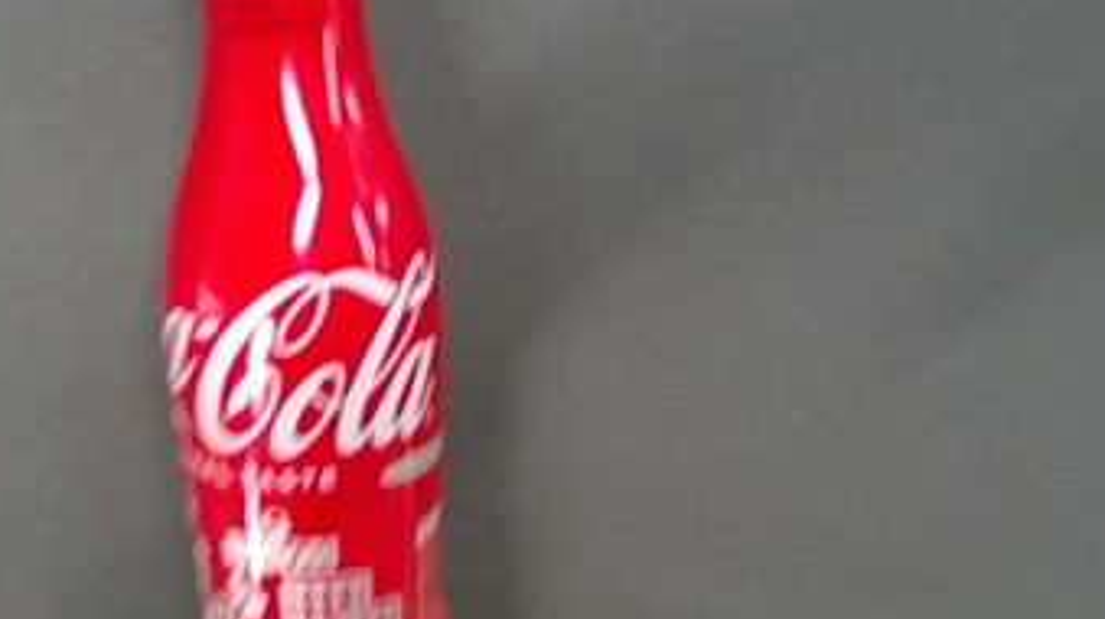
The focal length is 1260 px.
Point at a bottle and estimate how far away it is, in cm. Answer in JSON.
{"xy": [298, 265], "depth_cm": 19.0}
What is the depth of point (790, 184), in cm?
25.8
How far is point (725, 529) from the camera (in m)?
0.28
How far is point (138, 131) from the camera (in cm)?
24.2
